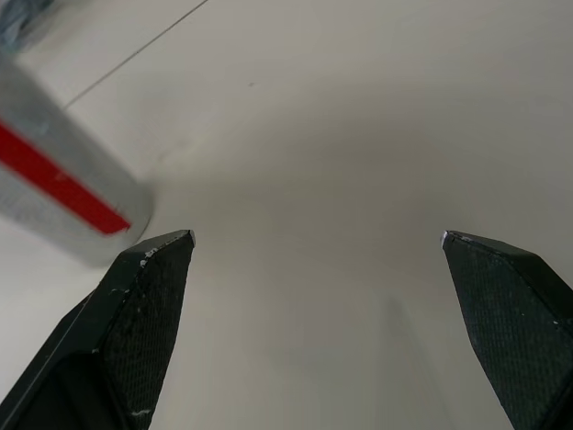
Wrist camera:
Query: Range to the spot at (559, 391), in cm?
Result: 6.1 cm
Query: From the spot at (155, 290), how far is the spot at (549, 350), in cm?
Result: 7.2 cm
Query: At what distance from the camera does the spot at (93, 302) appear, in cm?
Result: 6.1 cm
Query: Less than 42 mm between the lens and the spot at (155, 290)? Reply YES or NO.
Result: NO
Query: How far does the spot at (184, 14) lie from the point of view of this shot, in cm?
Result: 27.9 cm
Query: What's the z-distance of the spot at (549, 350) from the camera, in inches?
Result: 2.4 in
